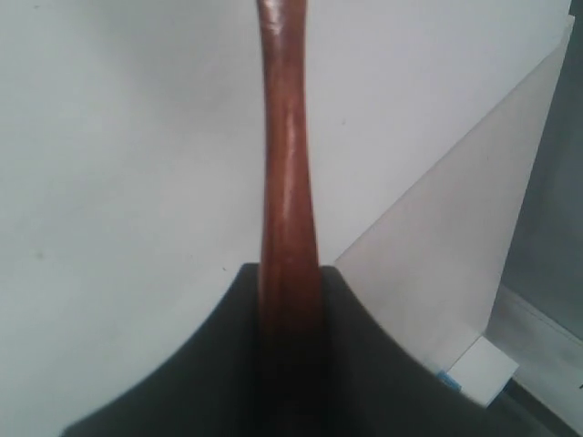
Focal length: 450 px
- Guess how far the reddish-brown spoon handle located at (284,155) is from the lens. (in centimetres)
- 9.9 cm
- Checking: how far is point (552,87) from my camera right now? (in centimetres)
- 65.2 cm
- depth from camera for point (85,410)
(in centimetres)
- 32.6 cm
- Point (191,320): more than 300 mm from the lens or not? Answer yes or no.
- yes
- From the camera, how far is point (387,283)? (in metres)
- 0.593 m
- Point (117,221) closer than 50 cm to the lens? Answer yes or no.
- yes
